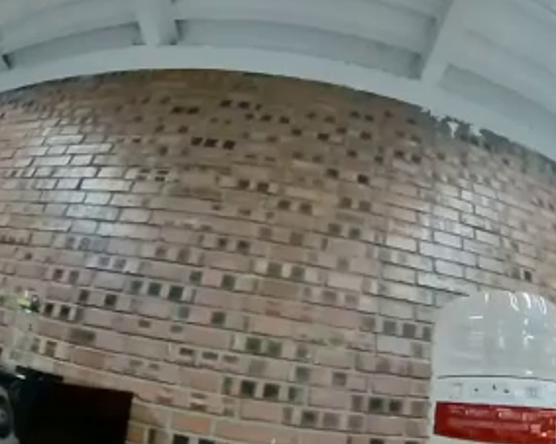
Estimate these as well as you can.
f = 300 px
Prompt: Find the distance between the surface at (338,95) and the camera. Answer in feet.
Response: 4.5 feet

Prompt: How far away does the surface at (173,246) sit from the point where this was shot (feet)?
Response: 3.1 feet

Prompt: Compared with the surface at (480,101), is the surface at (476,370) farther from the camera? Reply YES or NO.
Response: NO

